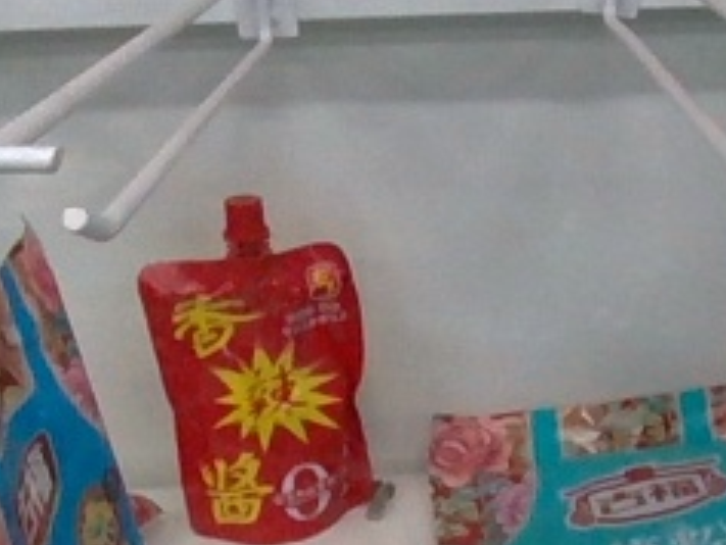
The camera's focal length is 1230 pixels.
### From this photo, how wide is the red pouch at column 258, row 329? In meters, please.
Roughly 0.093 meters.

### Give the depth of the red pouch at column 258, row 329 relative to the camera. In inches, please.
The red pouch at column 258, row 329 sits about 22.5 inches away.

